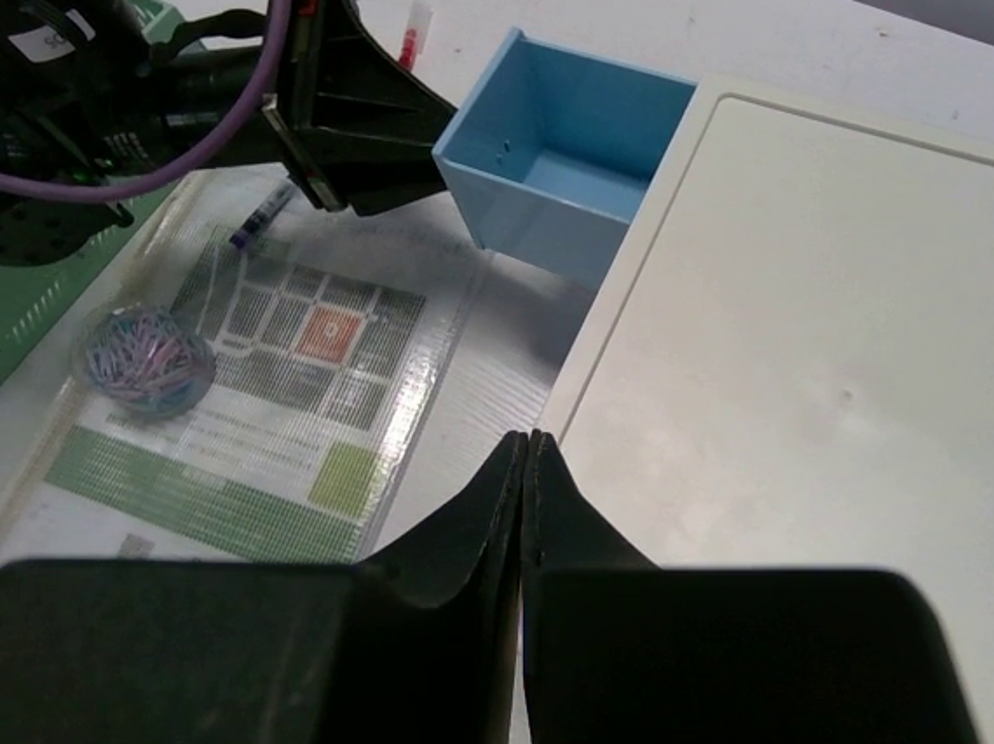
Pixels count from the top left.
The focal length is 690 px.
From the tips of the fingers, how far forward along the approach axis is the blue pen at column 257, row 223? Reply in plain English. For the fingertips to be even with the blue pen at column 257, row 223, the arm must advance 11.3 in.
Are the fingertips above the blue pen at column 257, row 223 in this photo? No.
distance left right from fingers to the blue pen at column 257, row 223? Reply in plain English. The left/right displacement of the blue pen at column 257, row 223 relative to the tool tip is 7.8 in left.
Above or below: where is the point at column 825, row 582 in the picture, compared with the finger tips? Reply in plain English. The point at column 825, row 582 appears below the finger tips in the picture.
